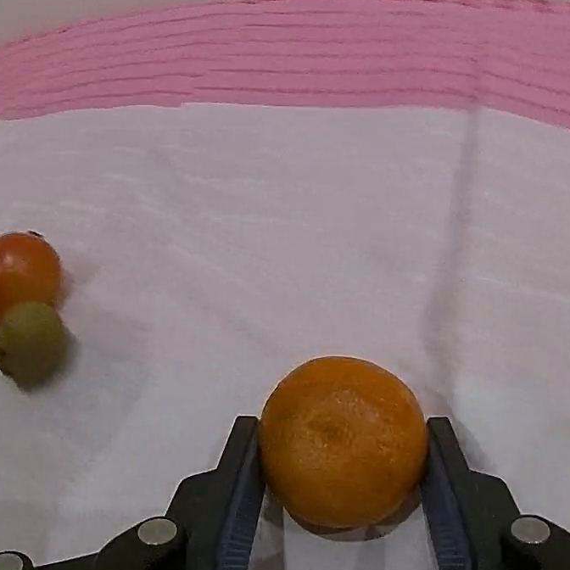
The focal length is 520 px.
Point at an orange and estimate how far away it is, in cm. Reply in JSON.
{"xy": [341, 427], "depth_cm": 10.5}
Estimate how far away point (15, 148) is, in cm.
24.8
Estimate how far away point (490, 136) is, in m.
0.201
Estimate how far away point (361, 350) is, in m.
0.148
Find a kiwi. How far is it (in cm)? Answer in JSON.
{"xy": [30, 338], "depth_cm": 14.1}
